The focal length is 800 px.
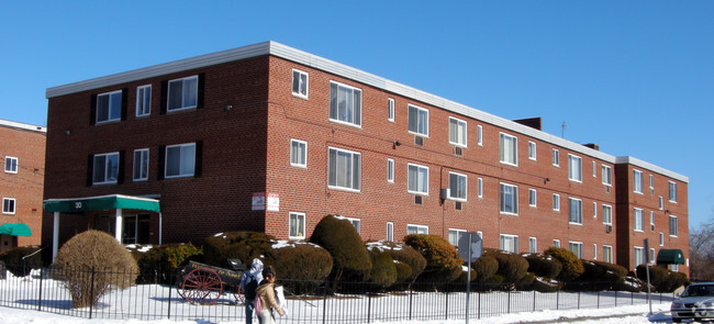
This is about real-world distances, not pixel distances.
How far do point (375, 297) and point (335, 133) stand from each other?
7.14m

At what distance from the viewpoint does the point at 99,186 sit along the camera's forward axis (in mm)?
32531

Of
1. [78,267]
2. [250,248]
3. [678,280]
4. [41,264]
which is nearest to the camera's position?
[78,267]

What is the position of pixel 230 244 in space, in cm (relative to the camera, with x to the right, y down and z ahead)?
(-397, 258, 2500)

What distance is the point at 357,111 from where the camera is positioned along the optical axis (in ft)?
103

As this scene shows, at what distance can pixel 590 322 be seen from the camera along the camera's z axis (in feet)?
80.4

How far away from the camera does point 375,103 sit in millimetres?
32219

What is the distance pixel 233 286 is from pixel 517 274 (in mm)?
16076

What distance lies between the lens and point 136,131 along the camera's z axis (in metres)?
31.5

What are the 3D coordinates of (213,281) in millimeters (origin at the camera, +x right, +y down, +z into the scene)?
(-3823, 3193, 21328)

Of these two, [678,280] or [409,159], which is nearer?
[409,159]

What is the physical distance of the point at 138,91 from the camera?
31609mm

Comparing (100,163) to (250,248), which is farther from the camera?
(100,163)

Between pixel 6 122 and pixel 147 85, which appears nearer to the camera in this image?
pixel 147 85

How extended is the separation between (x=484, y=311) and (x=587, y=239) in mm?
25129

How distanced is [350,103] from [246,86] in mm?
4752

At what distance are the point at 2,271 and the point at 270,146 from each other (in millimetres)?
9481

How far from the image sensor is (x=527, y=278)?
3519 cm

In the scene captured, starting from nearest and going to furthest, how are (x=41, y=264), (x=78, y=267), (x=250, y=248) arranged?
(x=78, y=267) → (x=250, y=248) → (x=41, y=264)

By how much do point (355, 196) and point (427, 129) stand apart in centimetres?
600

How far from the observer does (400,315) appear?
2172 centimetres

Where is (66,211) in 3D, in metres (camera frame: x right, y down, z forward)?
(-10.96, 1.86, 30.16)

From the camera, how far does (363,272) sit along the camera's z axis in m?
25.4
